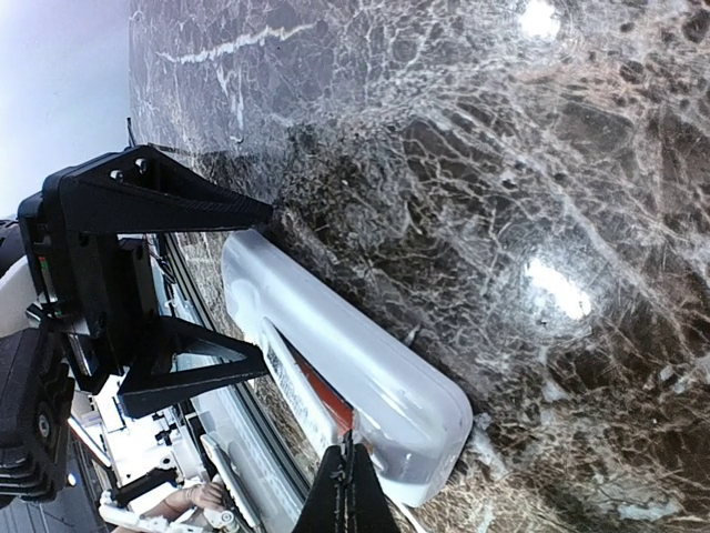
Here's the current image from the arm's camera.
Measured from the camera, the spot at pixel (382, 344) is 101 mm away.
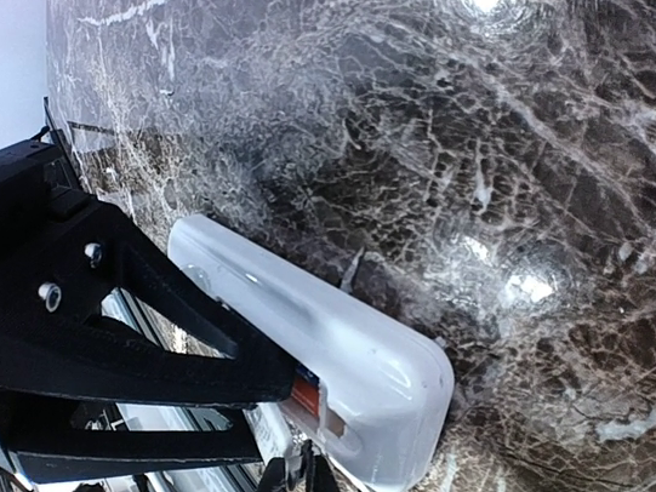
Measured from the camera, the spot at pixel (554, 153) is 65 mm away.
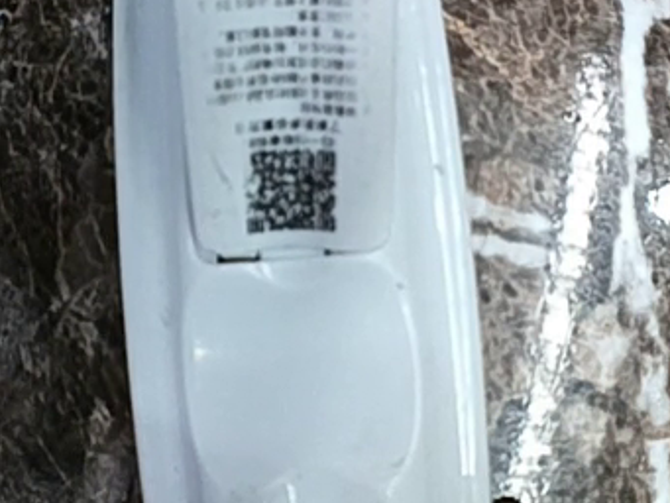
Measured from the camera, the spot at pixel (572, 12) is 109 mm away.
